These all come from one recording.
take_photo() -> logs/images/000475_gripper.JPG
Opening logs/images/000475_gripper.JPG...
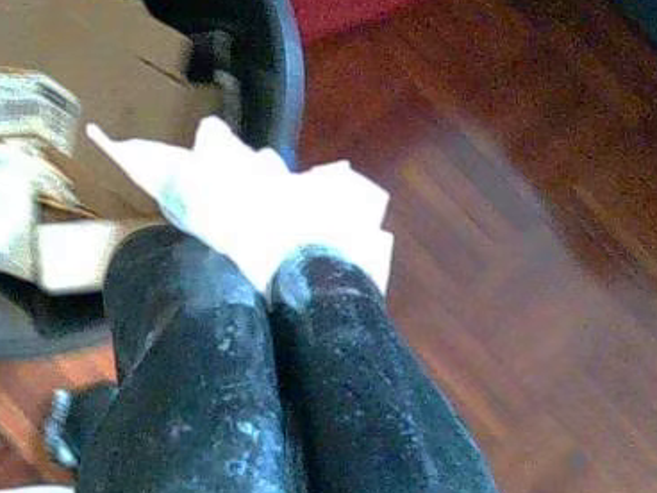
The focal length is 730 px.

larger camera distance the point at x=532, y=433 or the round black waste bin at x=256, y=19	The point at x=532, y=433
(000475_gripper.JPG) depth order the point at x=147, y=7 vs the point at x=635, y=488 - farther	The point at x=635, y=488
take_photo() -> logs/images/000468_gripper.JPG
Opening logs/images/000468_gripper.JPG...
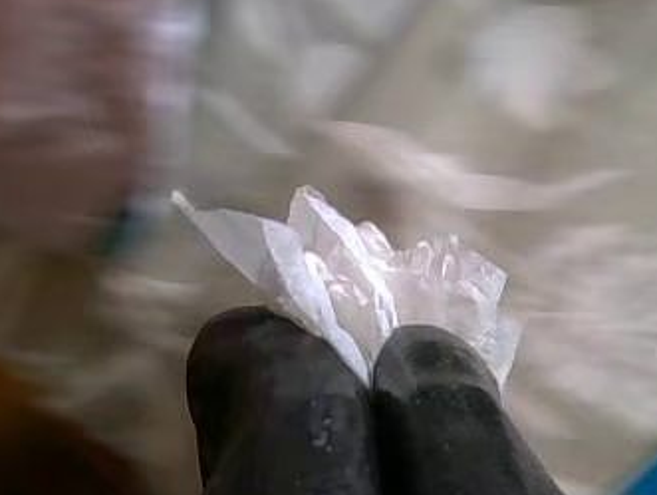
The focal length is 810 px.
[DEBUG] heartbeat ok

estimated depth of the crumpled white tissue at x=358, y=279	9.8 centimeters
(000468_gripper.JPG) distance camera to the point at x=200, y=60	25.7 centimeters
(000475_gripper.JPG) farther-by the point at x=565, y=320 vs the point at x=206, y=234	61.0 centimeters
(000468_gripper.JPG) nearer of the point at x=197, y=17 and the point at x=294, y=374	The point at x=294, y=374
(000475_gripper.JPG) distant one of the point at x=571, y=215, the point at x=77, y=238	The point at x=571, y=215
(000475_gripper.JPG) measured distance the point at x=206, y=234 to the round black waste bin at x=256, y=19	32.8 centimeters
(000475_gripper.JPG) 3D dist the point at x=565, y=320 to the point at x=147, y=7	47.3 centimeters
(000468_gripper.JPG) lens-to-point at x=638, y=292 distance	25.3 centimeters
